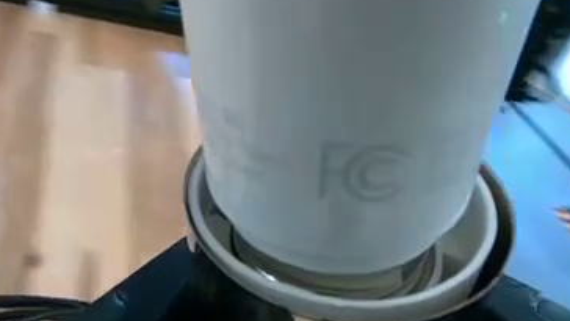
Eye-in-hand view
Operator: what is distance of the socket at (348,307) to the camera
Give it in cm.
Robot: approx. 6.9cm
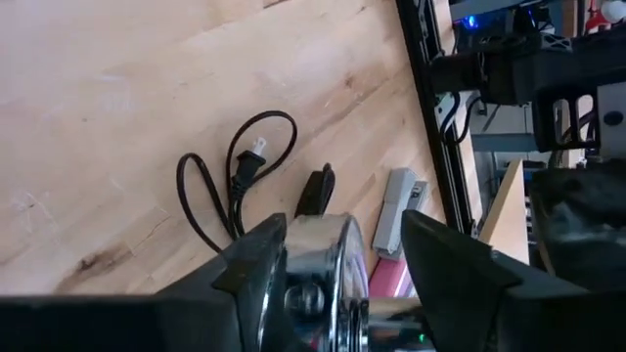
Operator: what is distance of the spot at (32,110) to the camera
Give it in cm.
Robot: approx. 16.4cm
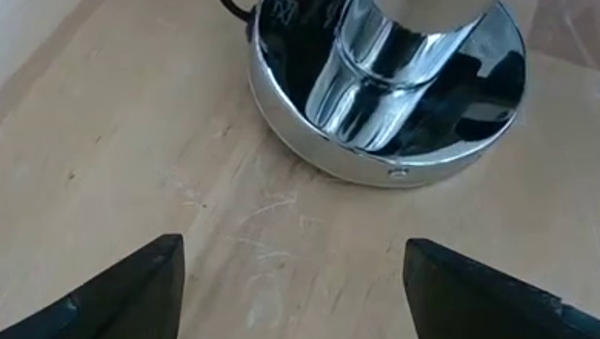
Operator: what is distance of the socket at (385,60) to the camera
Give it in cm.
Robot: approx. 16.7cm
